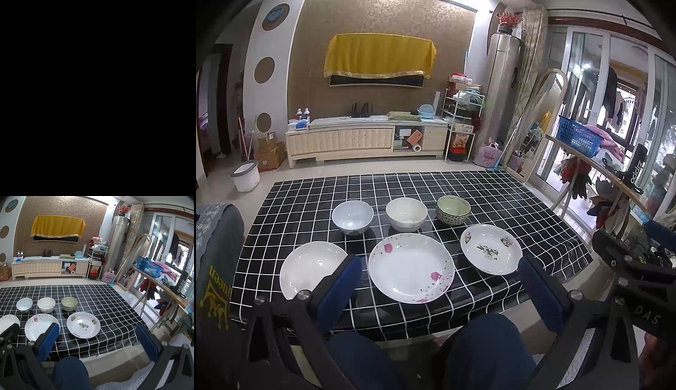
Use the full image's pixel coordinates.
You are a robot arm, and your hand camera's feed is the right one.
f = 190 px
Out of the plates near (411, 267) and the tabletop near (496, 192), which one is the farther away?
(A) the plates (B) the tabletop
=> (B)
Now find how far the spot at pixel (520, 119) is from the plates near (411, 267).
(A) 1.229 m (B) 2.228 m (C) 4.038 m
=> (B)
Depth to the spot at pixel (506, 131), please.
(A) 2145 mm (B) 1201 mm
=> (A)
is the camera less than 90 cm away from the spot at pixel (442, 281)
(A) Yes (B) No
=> (A)
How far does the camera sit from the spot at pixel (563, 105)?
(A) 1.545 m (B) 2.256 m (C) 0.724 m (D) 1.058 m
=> (A)
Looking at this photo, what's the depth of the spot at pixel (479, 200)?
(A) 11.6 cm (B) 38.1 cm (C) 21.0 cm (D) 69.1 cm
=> (D)
